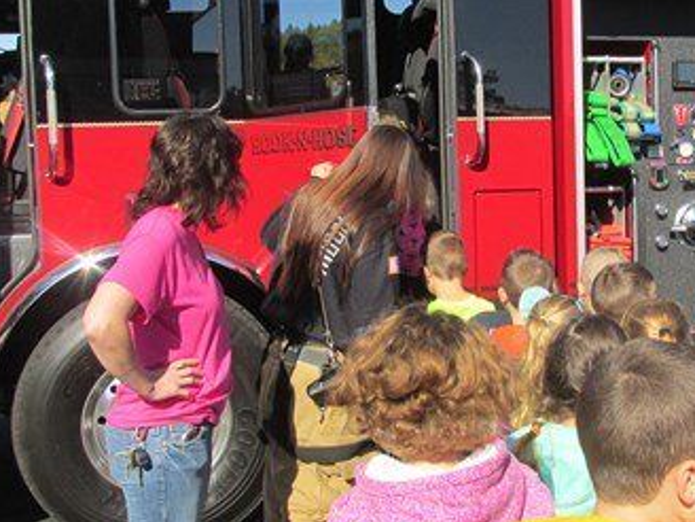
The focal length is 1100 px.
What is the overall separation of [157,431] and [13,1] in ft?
10.6

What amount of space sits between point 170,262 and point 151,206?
0.62 feet

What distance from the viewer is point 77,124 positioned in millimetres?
4673

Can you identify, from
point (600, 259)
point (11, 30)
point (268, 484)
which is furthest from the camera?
point (11, 30)

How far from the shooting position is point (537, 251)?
14.6ft

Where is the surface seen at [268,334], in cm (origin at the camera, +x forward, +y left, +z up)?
(458, 32, -30)

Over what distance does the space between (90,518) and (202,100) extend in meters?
1.77

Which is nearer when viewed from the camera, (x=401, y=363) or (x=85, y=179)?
(x=401, y=363)

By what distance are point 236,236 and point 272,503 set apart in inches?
80.1

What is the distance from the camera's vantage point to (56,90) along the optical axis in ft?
15.1

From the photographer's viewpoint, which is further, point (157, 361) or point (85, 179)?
point (85, 179)

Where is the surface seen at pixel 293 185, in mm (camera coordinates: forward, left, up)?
(4729, 227, 320)

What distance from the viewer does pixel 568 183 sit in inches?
178

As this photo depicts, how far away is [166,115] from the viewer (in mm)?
4762

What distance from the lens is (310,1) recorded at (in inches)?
179

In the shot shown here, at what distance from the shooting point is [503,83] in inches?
175

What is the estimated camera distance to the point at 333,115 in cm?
447

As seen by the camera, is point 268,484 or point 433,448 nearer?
point 433,448

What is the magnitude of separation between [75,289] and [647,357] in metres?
3.38

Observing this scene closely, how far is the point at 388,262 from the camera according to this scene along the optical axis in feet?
9.81

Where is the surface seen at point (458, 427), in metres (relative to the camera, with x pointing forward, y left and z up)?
(1.98, -0.20, -0.30)

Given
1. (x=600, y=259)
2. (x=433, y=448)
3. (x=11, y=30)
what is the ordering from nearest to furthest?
(x=433, y=448), (x=600, y=259), (x=11, y=30)

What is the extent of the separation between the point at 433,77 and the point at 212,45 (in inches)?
37.3
